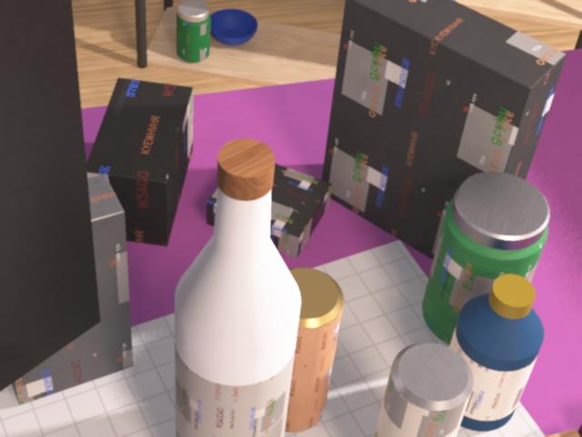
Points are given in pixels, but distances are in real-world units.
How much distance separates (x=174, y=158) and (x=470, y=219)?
0.854 feet

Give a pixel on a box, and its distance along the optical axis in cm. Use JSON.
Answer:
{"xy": [145, 154], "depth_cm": 86.4}

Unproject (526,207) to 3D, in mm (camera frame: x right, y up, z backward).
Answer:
(175, 8, -770)

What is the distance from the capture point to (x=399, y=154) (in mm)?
865

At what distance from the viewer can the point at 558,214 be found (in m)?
0.96

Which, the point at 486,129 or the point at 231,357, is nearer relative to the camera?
the point at 231,357

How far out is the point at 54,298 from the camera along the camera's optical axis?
2.120ft

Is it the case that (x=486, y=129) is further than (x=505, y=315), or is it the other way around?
(x=486, y=129)

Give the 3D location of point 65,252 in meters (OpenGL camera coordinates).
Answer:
(-0.136, -0.021, -0.630)

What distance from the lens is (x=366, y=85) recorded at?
84.5 cm

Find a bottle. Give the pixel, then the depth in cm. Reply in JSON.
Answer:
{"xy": [498, 350], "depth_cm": 72.6}

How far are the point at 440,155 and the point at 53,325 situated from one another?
344 millimetres

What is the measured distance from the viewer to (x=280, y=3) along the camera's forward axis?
2268 millimetres

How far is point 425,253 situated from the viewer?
35.94 inches

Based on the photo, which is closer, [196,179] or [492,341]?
[492,341]

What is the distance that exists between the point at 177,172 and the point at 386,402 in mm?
320

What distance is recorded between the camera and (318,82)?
1.07 metres

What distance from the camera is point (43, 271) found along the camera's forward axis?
623 millimetres

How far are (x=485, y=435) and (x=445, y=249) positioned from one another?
0.14 metres
